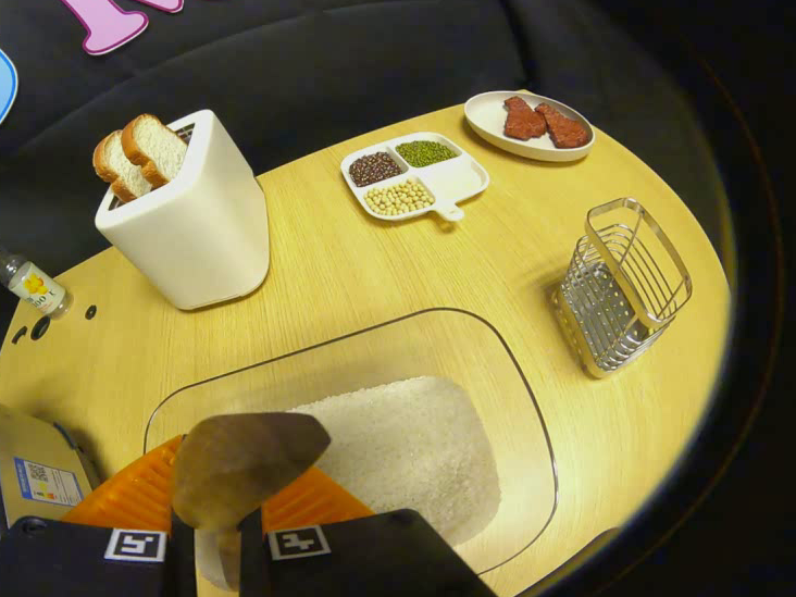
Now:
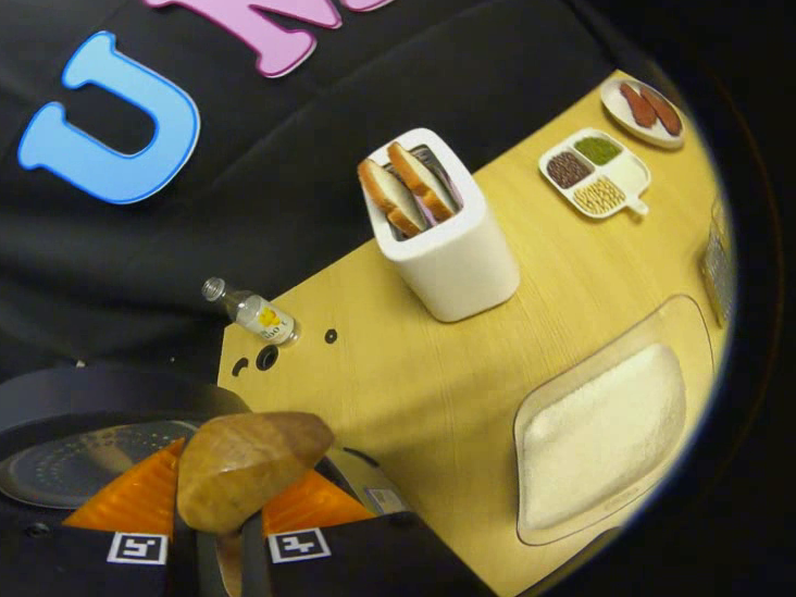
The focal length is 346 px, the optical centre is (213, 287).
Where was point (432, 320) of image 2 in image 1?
[171, 306]
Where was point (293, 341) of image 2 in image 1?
[62, 314]
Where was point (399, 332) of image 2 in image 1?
[145, 315]
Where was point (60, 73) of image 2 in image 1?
out of view
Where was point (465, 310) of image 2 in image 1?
[197, 298]
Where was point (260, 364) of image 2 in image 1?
[34, 334]
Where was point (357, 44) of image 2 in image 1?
[192, 29]
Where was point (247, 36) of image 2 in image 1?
[84, 15]
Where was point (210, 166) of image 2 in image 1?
[19, 134]
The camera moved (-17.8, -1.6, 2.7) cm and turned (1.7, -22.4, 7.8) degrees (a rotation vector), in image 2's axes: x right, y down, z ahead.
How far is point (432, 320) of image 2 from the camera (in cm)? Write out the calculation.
In image 1: (171, 306)
Lens distortion: too large to triangulate
Depth by eye: about 41.5 cm
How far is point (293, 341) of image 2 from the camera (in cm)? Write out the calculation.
In image 1: (62, 314)
Lens distortion: too large to triangulate
Depth by eye: about 63.2 cm
